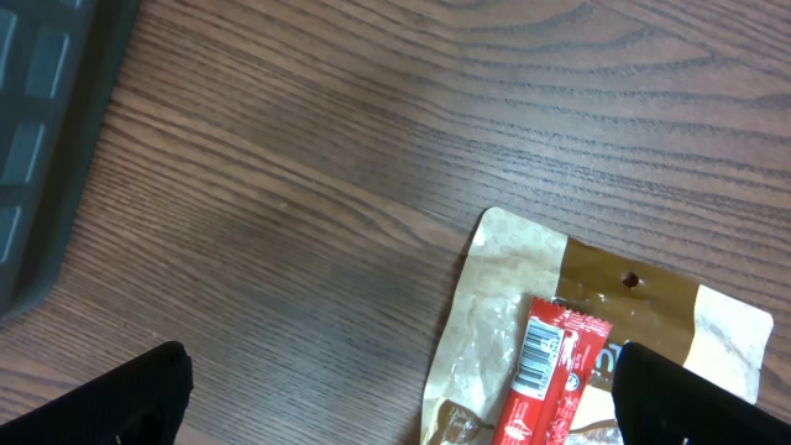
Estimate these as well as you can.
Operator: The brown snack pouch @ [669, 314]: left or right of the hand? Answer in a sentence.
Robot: The lateral correction needed for the brown snack pouch @ [669, 314] is to the right.
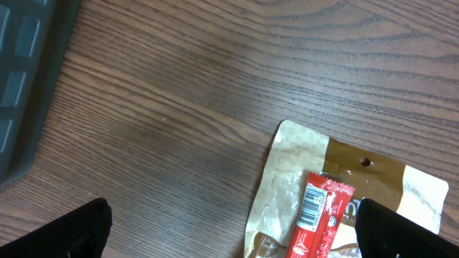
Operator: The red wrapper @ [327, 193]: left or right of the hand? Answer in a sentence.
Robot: The lateral correction needed for the red wrapper @ [327, 193] is to the right.
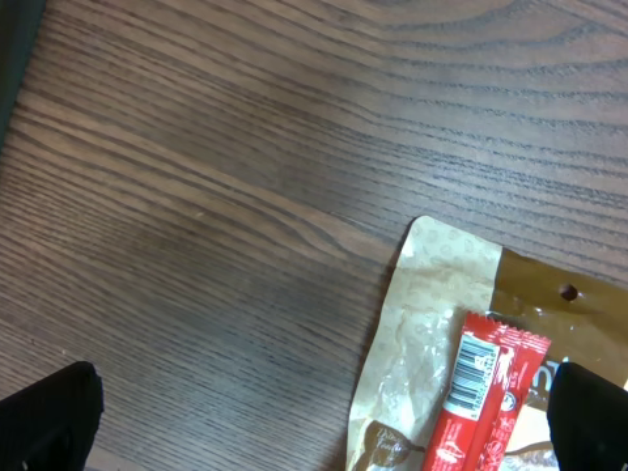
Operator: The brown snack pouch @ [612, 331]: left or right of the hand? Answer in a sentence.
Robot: The lateral correction needed for the brown snack pouch @ [612, 331] is to the right.
